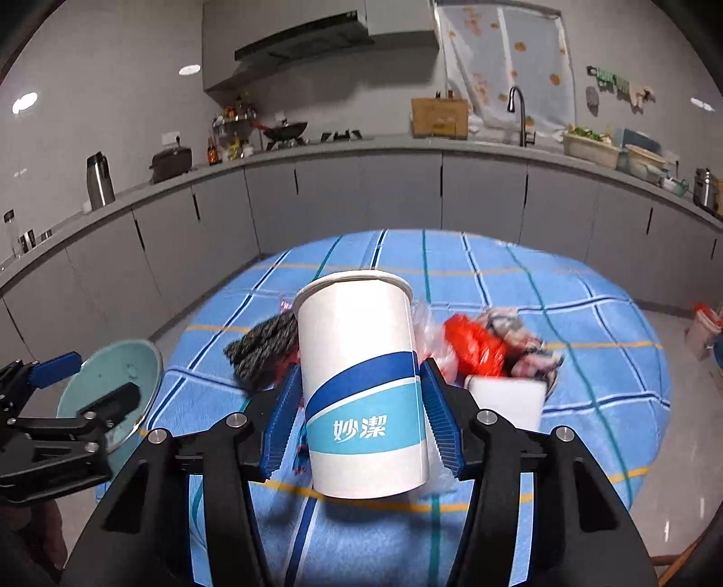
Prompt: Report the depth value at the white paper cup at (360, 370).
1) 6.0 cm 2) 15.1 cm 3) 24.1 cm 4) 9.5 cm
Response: 4

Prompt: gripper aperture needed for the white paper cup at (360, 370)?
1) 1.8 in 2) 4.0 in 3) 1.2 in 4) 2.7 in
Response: 1

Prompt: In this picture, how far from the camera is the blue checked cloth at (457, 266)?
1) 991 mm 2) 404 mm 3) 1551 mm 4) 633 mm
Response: 2

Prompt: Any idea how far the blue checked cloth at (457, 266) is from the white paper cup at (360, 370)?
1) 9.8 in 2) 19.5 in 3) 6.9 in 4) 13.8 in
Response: 4

